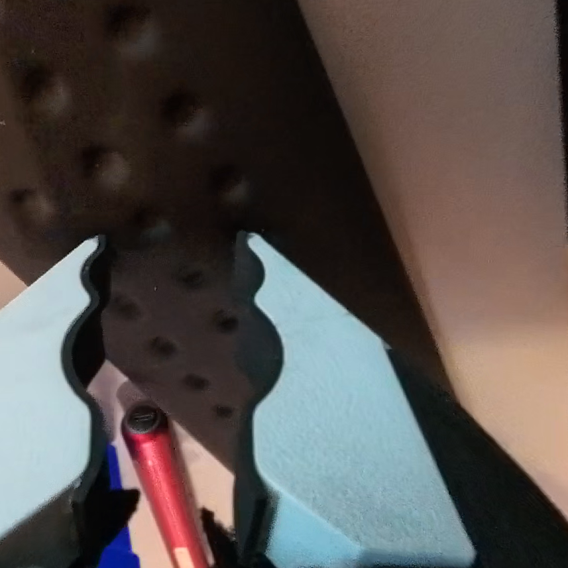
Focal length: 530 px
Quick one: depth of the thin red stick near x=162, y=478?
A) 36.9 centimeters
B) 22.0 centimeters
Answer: B) 22.0 centimeters
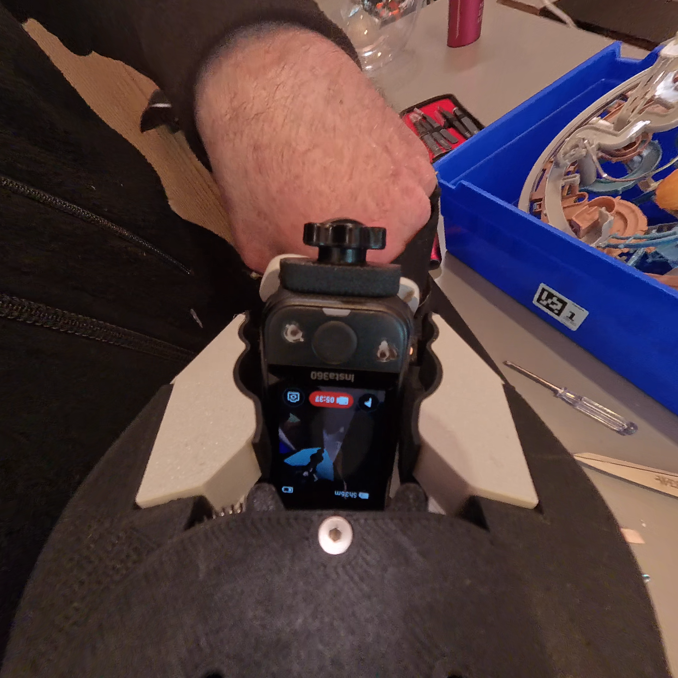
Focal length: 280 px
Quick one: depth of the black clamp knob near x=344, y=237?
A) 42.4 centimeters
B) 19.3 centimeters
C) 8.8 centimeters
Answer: C) 8.8 centimeters
